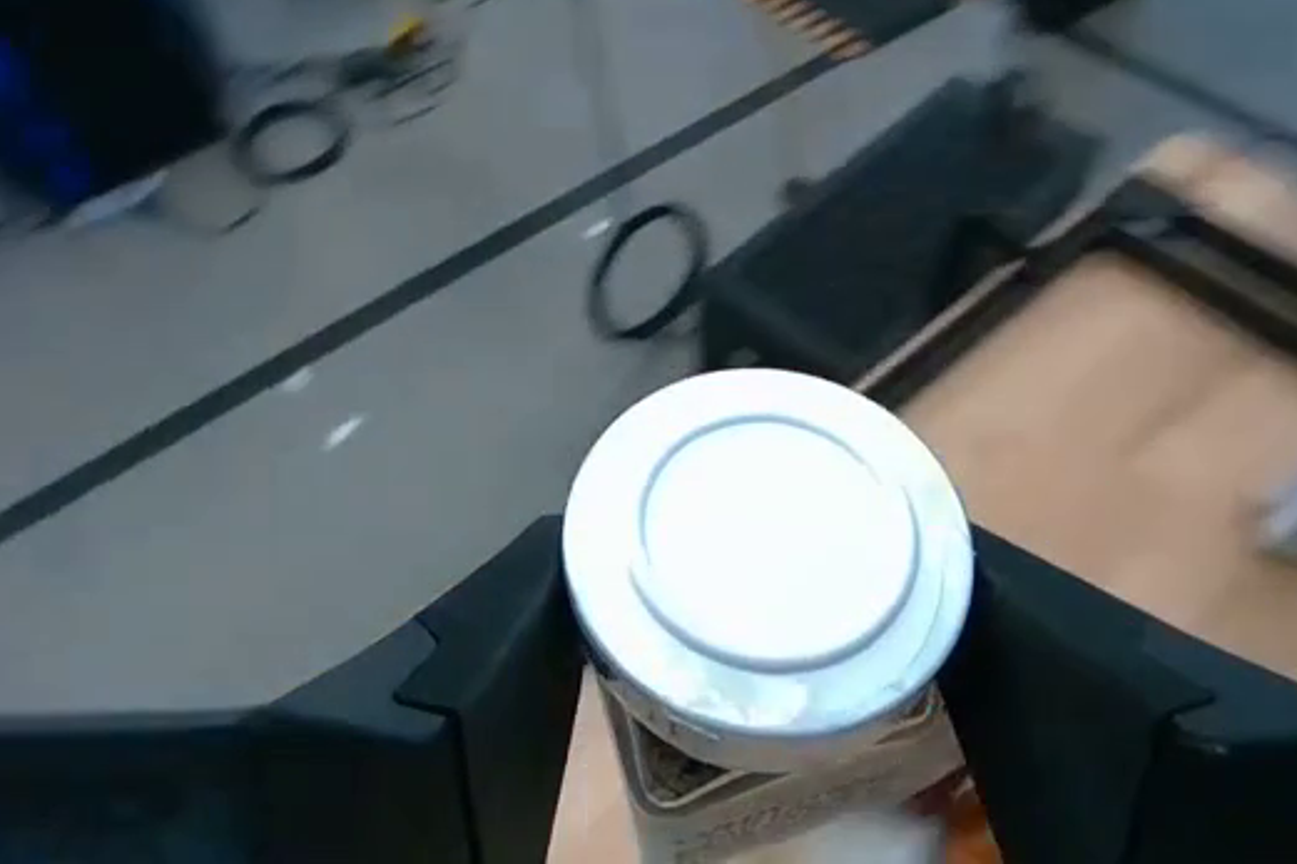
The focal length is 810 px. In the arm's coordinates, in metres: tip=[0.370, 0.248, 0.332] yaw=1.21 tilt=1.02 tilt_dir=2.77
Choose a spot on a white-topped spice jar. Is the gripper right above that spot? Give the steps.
White-topped spice jar: pixel (770, 554)
Going straight down, the gripper lands at: (748, 564)
Error right in the image ≈ 0.000 m
Error up in the image ≈ -0.011 m
Image right, in the arm's axes = (cos(yaw), sin(yaw)) = (cos(1.21), sin(1.21)) = (0.353, 0.936)
Image up, in the arm's axes = (-sin(yaw), cos(yaw)) = (-0.936, 0.353)
Move = error right · image right + error up · image up = 0.000 · (0.353, 0.936) + (-0.011) · (-0.936, 0.353) = (0.010, -0.004) m
New position = tip + move = (0.370, 0.248) + (0.010, -0.004) = (0.380, 0.244) m
Distance to move = √(0.010² + (-0.004)²) = 0.011 m
Lined up (within 0.02 m)? 0.011 < 0.02, so yes
